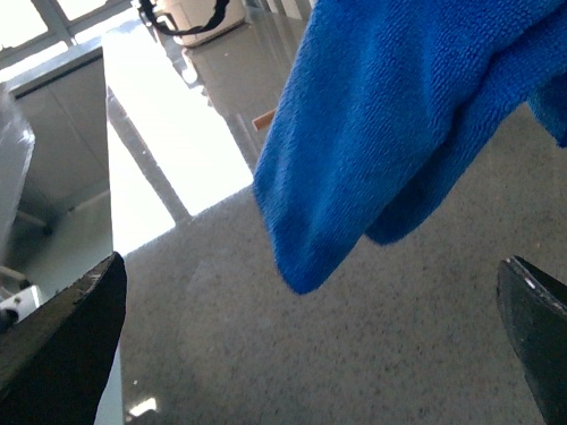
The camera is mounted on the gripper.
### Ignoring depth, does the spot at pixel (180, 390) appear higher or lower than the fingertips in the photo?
lower

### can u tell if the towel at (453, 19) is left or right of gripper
right

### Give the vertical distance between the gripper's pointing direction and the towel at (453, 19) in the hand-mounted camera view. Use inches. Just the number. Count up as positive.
+1.4

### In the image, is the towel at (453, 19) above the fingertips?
yes

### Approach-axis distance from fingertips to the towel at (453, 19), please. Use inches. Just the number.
3.5

